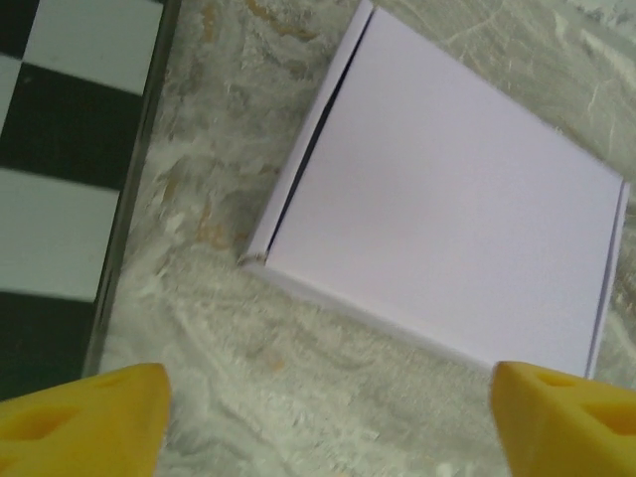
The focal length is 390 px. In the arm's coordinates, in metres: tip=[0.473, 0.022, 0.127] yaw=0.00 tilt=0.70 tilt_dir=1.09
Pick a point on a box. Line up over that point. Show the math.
Box: pixel (431, 214)
Spot straight below the gripper: (249, 343)
Offset right in the picture ≈ 0.078 m
Offset up in the picture ≈ 0.062 m
Picture right, in the arm's axes = (cos(yaw), sin(yaw)) = (cos(0.00), sin(0.00)) = (1.000, 0.000)
Picture up, in the arm's axes = (-sin(yaw), cos(yaw)) = (0.000, 1.000)
Move = offset right × picture right + offset up × picture up = 0.078 × (1.000, 0.000) + 0.062 × (0.000, 1.000) = (0.078, 0.062) m
New position = tip + move = (0.473, 0.022) + (0.078, 0.062) = (0.551, 0.084) m
Distance to move = √(0.078² + 0.062²) = 0.100 m
Lined up to begin with (within 0.02 m)? 0.100 ≥ 0.02, so no
